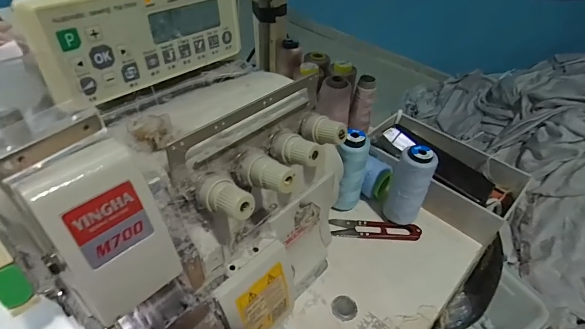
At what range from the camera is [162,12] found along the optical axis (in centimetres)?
25.0

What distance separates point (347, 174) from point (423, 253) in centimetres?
13.5

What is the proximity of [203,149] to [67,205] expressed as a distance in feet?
0.290

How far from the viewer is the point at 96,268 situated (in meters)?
0.165

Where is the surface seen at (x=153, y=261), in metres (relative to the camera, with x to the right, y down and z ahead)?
(-0.074, 0.052, 0.190)

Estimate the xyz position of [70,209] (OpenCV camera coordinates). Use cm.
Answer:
(-9.6, 2.0, 15.4)

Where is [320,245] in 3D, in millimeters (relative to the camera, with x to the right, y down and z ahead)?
(32, 89, 396)

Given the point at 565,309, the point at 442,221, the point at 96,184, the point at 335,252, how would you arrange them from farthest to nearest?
the point at 565,309 > the point at 442,221 > the point at 335,252 > the point at 96,184

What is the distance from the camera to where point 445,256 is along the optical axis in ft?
1.433

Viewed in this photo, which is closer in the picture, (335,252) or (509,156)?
(335,252)

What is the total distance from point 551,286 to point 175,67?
4.525ft

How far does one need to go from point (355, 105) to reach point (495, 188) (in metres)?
0.232

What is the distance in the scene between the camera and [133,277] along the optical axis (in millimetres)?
184

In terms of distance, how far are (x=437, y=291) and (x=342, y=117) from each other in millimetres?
269

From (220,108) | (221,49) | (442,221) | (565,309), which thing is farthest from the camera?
(565,309)

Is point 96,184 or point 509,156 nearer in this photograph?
point 96,184

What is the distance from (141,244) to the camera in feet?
0.593

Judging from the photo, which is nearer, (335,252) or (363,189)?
(335,252)

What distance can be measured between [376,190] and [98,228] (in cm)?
37.3

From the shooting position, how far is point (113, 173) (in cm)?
16.6

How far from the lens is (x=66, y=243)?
6.10 inches

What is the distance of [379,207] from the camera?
0.484 meters

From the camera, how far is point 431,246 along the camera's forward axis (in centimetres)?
44.4
